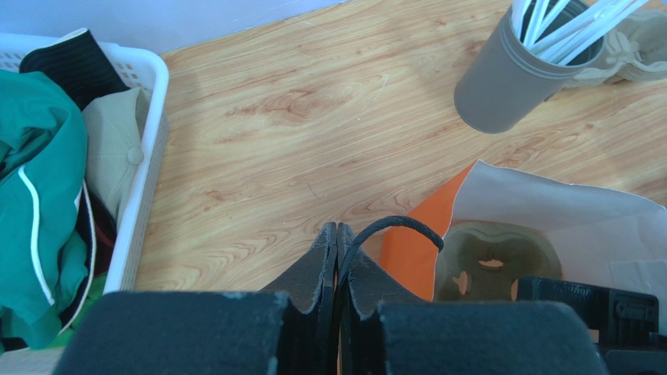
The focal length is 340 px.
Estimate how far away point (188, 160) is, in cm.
45.8
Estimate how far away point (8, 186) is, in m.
0.272
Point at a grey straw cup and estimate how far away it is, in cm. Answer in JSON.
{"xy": [510, 79], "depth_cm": 39.1}
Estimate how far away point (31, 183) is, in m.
0.274
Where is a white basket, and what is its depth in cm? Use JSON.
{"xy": [139, 65], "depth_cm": 38.5}
